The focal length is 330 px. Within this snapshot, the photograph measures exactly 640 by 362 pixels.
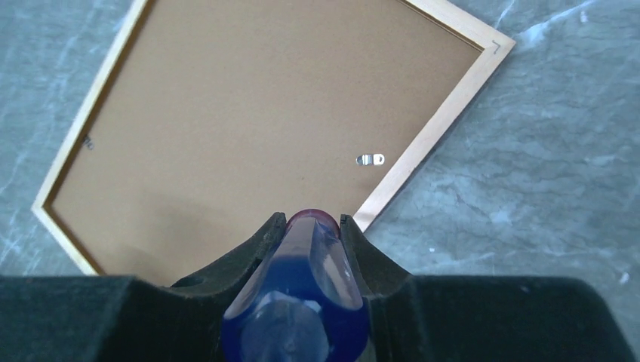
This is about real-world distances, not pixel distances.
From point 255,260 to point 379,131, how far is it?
0.202m

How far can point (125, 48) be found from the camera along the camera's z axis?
353 mm

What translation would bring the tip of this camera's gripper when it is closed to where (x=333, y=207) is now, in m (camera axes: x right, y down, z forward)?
(0.012, 0.005, 0.135)

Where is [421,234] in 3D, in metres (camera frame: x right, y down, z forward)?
(0.079, 0.045, 0.271)

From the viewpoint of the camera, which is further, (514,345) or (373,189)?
(373,189)

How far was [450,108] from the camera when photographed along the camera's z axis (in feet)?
0.800

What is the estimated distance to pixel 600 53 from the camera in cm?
22.8

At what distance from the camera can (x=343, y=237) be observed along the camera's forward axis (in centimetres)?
11.1

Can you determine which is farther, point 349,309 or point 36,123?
point 36,123

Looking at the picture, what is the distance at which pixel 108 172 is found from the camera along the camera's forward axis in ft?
1.221

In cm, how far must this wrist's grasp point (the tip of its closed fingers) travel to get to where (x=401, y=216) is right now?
14.5

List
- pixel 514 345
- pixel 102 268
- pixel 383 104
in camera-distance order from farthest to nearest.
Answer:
pixel 102 268, pixel 383 104, pixel 514 345

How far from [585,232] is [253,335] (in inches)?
10.45

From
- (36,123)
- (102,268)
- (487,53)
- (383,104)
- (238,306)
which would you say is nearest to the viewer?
(238,306)

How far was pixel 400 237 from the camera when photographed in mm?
277

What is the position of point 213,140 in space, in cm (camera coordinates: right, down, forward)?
(-11.1, -3.8, 32.3)

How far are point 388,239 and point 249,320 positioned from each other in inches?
9.07

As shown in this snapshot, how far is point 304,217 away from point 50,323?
0.363 feet

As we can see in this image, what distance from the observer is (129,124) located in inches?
14.14

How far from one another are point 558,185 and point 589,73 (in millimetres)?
82

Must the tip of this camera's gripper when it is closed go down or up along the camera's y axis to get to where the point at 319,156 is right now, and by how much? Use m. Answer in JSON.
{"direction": "up", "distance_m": 0.039}

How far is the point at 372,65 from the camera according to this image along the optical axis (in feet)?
0.893

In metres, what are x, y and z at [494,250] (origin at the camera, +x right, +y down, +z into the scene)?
(0.131, 0.055, 0.254)

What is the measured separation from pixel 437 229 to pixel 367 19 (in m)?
0.186

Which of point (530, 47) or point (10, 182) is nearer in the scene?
point (530, 47)

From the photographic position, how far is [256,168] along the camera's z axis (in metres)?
0.308

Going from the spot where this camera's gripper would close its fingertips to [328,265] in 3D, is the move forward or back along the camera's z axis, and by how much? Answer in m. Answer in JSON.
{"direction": "back", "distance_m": 0.065}
